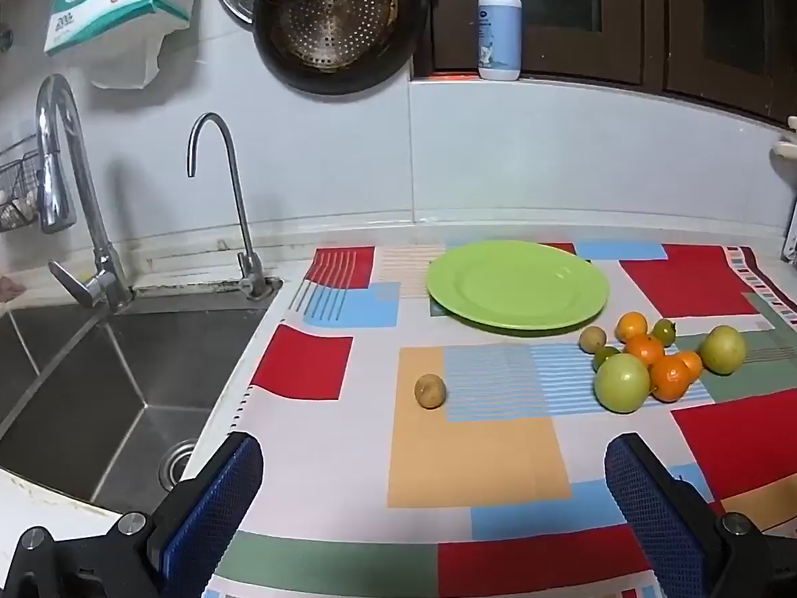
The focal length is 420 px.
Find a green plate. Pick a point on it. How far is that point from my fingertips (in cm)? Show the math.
Where the fingertips would meet: at (432, 425), depth ≈ 13.1 cm
Green plate: at (500, 283), depth ≈ 50.4 cm
Ahead = object depth - fingertip depth = 50.4 - 13.1 = 37.3 cm
Right of the fingertips ≈ 8.2 cm
Down from the fingertips ≈ -7.6 cm
Distance = √(ahead² + right² + down²) = √(37.3² + 8.2² + (-7.6)²) = 38.9 cm
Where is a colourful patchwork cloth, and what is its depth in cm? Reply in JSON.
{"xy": [447, 561], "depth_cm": 22.1}
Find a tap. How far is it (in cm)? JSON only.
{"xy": [256, 287], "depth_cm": 53.2}
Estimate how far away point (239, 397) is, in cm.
33.3
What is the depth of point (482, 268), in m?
0.535
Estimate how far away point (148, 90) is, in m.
0.452
